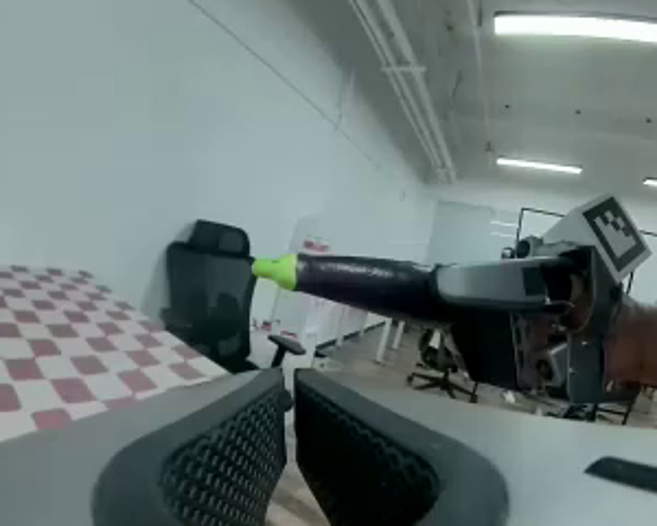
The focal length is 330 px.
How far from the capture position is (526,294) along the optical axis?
21.0 centimetres

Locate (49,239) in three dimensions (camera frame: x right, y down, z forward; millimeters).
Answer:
(-1070, -49, 1019)

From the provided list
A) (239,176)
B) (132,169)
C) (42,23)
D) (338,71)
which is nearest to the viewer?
(42,23)

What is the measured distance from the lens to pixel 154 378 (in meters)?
0.665

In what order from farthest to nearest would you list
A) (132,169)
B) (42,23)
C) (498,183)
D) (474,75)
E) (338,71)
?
(498,183)
(474,75)
(338,71)
(132,169)
(42,23)

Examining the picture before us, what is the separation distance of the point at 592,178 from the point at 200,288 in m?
5.790

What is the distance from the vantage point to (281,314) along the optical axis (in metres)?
2.441

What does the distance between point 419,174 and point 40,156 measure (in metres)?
5.001

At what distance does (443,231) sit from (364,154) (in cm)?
266.3

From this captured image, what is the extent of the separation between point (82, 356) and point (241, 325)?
110.4 cm

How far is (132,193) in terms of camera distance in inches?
50.72

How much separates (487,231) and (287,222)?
3.915 meters

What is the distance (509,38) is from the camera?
276.2 centimetres

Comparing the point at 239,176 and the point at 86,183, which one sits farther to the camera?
the point at 239,176

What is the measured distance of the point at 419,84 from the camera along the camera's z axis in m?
2.633

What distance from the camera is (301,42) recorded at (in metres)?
1.986

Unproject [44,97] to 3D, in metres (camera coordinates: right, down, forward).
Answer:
(-1.021, -0.564, 0.836)

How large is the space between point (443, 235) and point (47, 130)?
17.489 feet

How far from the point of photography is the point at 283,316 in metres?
2.429

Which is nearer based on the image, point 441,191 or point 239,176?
point 239,176

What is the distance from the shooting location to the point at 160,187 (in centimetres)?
140.7

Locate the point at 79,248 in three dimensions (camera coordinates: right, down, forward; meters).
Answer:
(-1.016, -0.025, 1.145)

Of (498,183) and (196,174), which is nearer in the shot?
(196,174)
